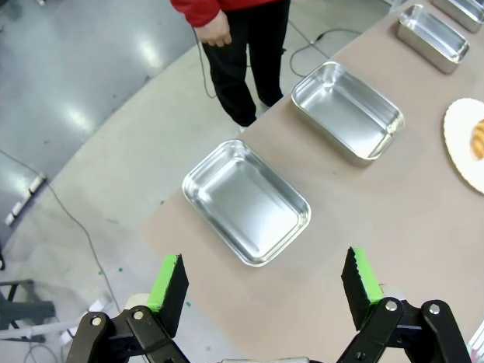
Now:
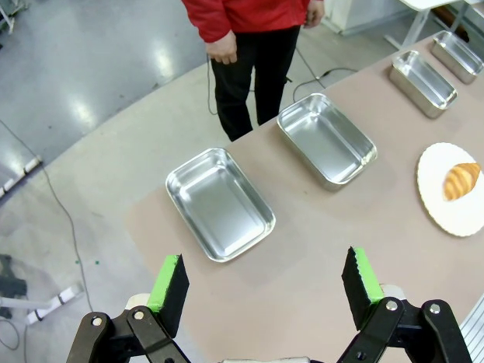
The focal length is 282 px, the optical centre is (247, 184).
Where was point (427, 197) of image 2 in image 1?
[458, 158]
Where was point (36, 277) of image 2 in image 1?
[62, 296]
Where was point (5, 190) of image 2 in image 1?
[14, 215]
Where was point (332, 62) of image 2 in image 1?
[324, 25]
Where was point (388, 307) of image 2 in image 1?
on the gripper
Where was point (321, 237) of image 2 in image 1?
[358, 219]
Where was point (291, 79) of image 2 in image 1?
[286, 48]
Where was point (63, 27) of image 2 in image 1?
[41, 39]
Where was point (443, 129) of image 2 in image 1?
[461, 83]
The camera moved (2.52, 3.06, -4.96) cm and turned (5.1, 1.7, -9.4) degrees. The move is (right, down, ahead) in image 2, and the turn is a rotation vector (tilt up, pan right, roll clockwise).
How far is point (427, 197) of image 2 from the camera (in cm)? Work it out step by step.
Same point in image 1: (458, 158)
Lens distortion: too large to triangulate
Depth ≈ 49.9 cm
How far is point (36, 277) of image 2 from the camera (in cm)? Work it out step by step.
Same point in image 1: (62, 296)
Lens distortion: too large to triangulate
Depth ≈ 130.9 cm
